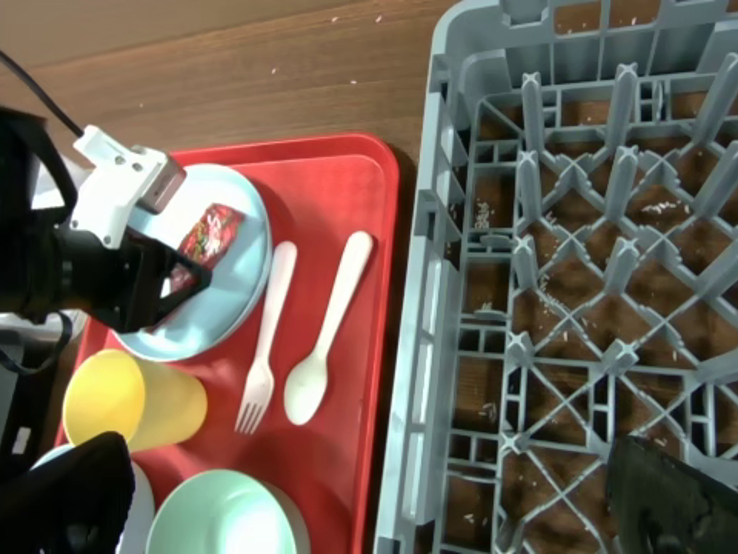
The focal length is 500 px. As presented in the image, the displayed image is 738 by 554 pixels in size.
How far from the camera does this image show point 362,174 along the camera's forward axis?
425 millimetres

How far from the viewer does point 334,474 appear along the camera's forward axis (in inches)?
14.15

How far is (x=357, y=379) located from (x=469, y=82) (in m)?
0.235

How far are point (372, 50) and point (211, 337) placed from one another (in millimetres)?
299

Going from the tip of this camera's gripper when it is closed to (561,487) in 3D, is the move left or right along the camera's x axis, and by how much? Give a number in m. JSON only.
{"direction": "right", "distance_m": 0.119}

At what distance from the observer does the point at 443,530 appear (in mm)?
323

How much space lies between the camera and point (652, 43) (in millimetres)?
322

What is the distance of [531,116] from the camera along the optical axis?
0.325 m

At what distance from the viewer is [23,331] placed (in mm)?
490

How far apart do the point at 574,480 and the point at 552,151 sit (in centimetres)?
22.5

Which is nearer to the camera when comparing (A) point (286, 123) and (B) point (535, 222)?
(B) point (535, 222)

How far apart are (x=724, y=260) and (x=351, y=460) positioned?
0.262 meters

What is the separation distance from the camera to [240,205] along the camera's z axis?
44.5cm

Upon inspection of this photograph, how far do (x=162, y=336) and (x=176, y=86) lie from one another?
283 millimetres

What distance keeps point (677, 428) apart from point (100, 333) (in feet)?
1.548

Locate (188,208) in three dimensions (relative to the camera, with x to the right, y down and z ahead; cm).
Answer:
(-17.2, -6.5, 47.3)

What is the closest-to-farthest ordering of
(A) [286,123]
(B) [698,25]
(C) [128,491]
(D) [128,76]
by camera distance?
(C) [128,491], (B) [698,25], (A) [286,123], (D) [128,76]

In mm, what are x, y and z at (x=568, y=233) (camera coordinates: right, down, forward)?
(134, -29, 334)

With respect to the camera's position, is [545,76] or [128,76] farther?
[128,76]

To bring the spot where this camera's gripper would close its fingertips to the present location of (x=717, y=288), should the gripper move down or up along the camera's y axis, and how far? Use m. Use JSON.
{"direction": "up", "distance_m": 0.028}

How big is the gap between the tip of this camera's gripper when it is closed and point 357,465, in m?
0.276

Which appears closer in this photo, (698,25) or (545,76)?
(698,25)

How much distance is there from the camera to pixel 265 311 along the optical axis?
40.9 cm

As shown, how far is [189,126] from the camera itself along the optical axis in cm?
51.9

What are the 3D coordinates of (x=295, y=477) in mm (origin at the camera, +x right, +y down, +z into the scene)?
(-54, 149, 370)

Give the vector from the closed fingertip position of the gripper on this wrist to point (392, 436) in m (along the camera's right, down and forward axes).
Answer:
(0.013, 0.048, 0.166)

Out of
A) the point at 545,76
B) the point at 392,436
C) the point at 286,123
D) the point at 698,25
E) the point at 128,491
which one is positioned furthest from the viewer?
the point at 286,123
